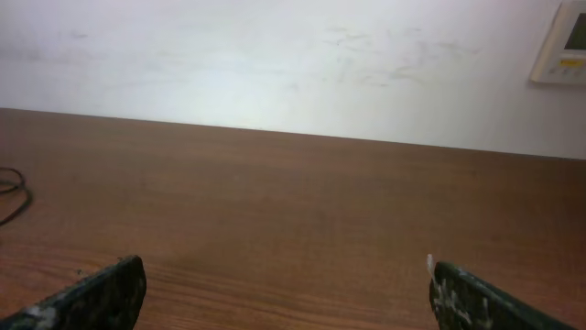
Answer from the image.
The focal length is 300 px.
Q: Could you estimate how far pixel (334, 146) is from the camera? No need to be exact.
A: Roughly 0.59 m from the viewpoint.
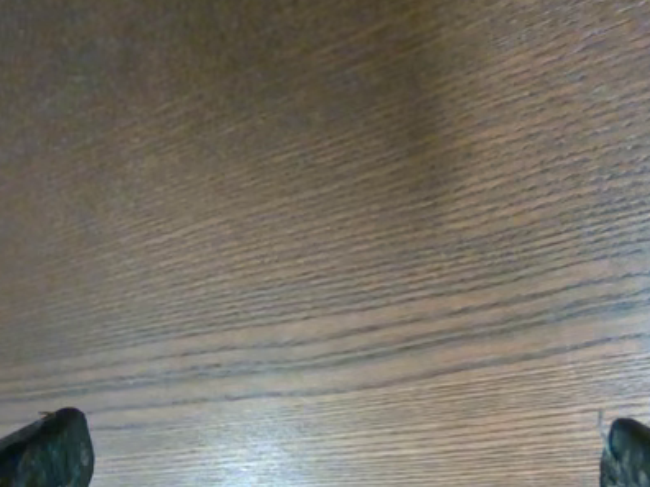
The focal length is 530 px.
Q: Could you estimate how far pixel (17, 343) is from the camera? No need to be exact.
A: Roughly 0.24 m from the viewpoint.
